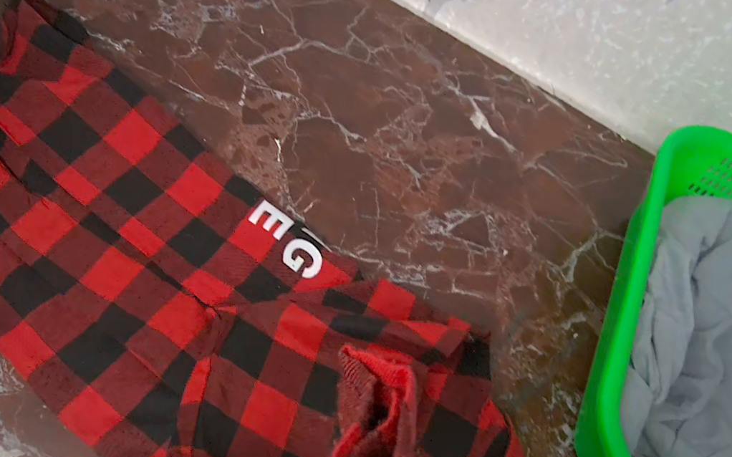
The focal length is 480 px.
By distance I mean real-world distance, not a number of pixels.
I want to know how far point column 589, row 273 is from point column 543, row 289. 6.0 cm
What distance separates point column 675, row 235 from the camera? 49.2 cm
Could you estimate how far point column 448, row 312 is from the camera? 46.9 cm
camera to point column 156, row 243 distance pls 43.8 cm
How much distance separates the camera from point column 130, row 69? 53.7 cm
Check whether the distance from the camera to point column 475, row 205 is below 100 cm. Return a boolean. true
Estimate the true distance between point column 130, row 69 and point column 448, row 312. 42.1 cm
